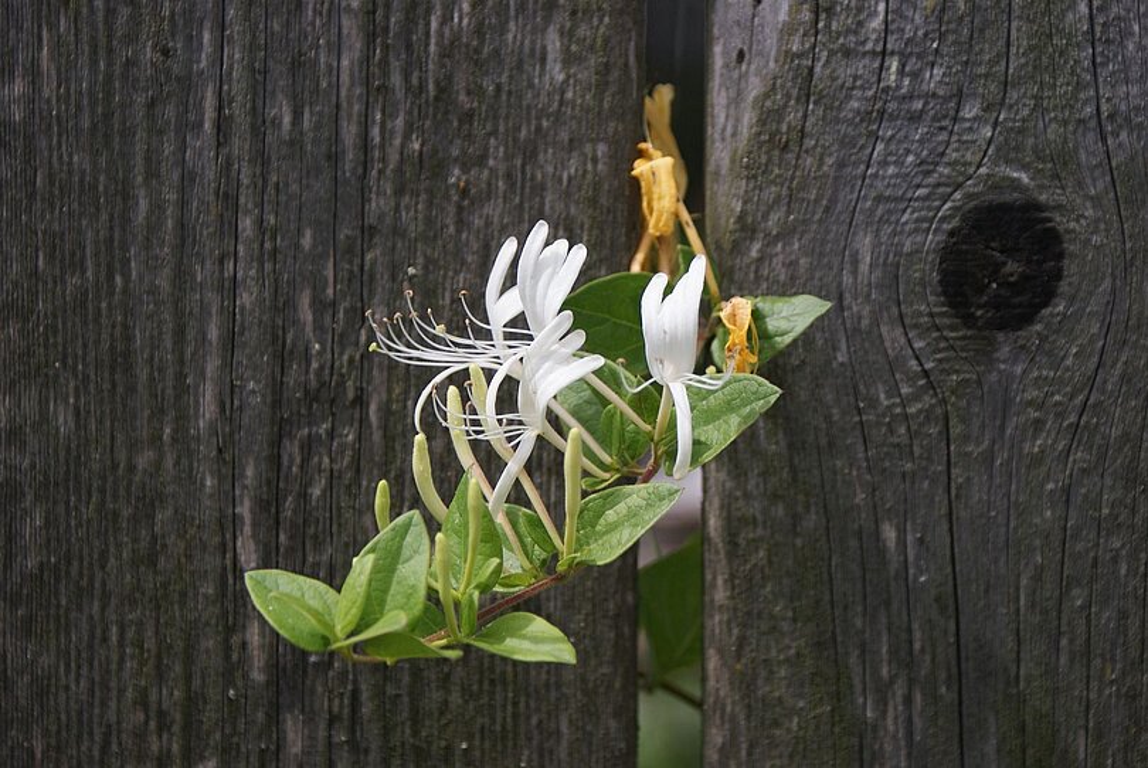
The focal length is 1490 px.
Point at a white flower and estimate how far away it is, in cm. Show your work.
Pixel: (676, 346)
Endpoints: (682, 476), (693, 258)
Size in pixels = √((693 − 682)² + (476 − 258)²) = 218 px
Real size ≈ 3.7 cm
Distance = focal length × real size ÷ size in pixels = 1490 × 3.7 ÷ 218 = 25.3 cm
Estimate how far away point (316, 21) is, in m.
0.330
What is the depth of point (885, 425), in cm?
33.1
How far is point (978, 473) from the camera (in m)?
0.332
